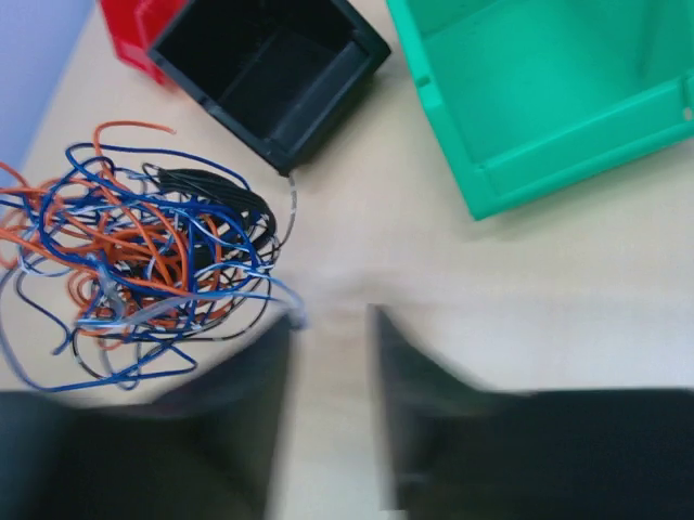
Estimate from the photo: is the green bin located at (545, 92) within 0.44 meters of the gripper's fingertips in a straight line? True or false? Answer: true
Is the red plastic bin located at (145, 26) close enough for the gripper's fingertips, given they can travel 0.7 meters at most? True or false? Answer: true
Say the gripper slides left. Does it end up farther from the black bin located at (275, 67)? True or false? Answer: false
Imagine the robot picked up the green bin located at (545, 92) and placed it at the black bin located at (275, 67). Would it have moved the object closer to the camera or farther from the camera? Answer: farther
